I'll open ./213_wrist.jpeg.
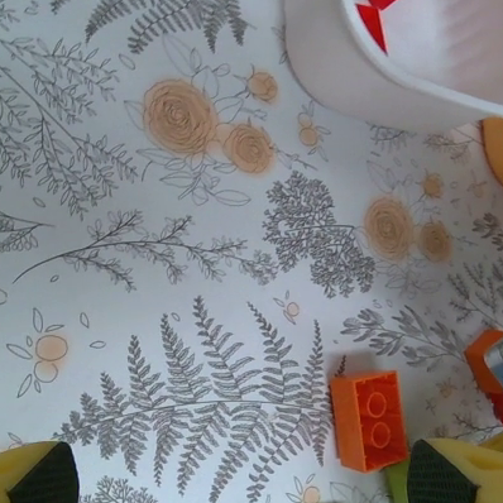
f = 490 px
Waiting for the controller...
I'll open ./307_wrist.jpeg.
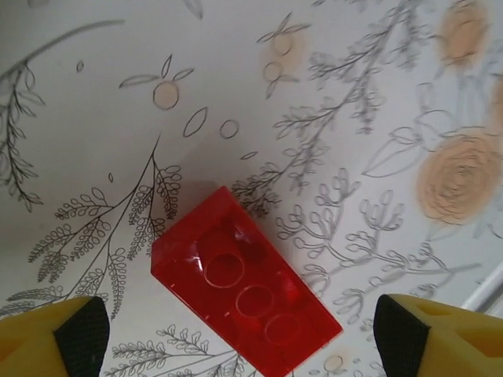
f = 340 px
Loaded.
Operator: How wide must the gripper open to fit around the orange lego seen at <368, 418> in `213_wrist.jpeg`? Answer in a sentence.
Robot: In reality, the orange lego seen at <368, 418> in `213_wrist.jpeg` is 37 mm wide.
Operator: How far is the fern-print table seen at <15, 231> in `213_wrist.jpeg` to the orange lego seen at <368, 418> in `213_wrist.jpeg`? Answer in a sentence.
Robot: The actual distance between the fern-print table seen at <15, 231> in `213_wrist.jpeg` and the orange lego seen at <368, 418> in `213_wrist.jpeg` is close to 196 mm.
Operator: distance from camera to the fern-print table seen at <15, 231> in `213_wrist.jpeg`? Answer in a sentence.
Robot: In camera coordinates, the fern-print table seen at <15, 231> in `213_wrist.jpeg` has a depth of 208 mm.
